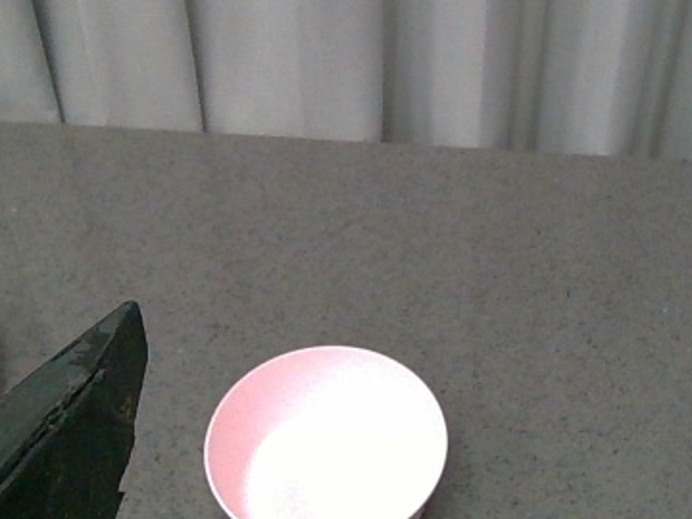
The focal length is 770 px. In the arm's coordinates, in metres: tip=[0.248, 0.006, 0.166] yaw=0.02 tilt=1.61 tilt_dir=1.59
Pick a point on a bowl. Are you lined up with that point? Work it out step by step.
Bowl: at (327, 458)
Going straight down, the gripper lands: below the image
Offset right in the image ≈ -0.046 m
Offset up in the image ≈ 0.217 m
Image right, in the arm's axes = (cos(yaw), sin(yaw)) = (cos(0.02), sin(0.02)) = (1.000, 0.020)
Image up, in the arm's axes = (-sin(yaw), cos(yaw)) = (-0.020, 1.000)
Move = offset right · image right + offset up · image up = -0.046 · (1.000, 0.020) + 0.217 · (-0.020, 1.000) = (-0.050, 0.216) m
New position = tip + move = (0.248, 0.006) + (-0.050, 0.216) = (0.198, 0.222) m
Length of the move = √((-0.050)² + 0.216²) = 0.222 m
Lined up (within 0.02 m)? 0.222 ≥ 0.02, so no
